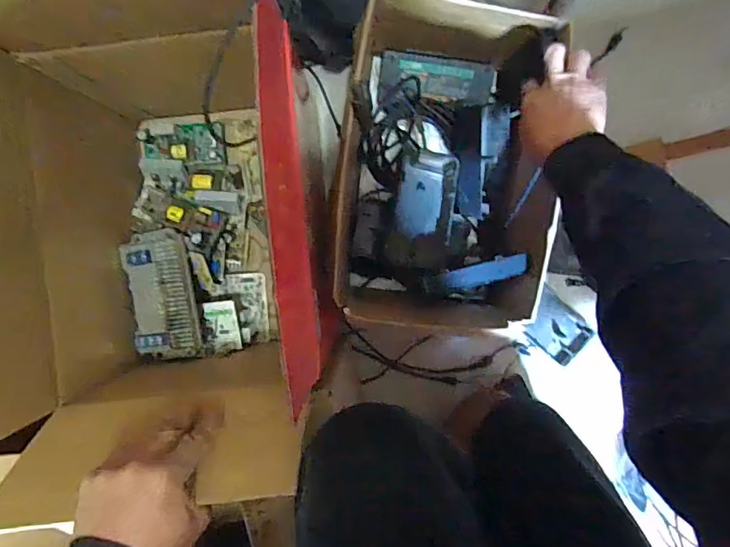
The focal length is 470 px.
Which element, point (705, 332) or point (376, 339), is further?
point (376, 339)

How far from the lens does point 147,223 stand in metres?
0.670

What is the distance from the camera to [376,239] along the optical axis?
69.3 centimetres

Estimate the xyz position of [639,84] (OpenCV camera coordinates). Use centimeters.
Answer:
(50.0, -34.3, 85.8)

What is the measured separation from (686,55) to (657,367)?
2.435ft

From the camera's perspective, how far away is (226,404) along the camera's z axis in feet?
1.547

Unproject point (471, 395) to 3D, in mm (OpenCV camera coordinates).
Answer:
(177, 204, 790)

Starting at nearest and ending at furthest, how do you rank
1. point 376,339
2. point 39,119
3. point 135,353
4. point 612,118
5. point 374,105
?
point 39,119
point 135,353
point 374,105
point 376,339
point 612,118

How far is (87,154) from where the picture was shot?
1.953 ft

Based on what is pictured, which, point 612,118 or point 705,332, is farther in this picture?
point 612,118

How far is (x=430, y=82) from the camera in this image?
685 millimetres

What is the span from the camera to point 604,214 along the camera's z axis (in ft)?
1.165

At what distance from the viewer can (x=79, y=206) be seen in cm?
58.8

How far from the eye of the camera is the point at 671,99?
0.810 m

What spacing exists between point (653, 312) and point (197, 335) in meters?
0.537

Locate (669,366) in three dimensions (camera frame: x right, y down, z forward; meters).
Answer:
(0.172, 0.053, 0.269)

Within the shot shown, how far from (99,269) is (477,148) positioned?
20.68 inches

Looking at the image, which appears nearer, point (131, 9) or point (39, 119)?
point (131, 9)

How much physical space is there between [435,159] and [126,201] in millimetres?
446

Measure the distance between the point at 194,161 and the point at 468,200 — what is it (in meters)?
0.413

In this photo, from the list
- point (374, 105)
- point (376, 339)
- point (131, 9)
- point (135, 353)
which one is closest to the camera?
point (131, 9)

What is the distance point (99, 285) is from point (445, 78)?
55.4 cm

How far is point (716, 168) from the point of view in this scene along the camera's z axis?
0.871 metres
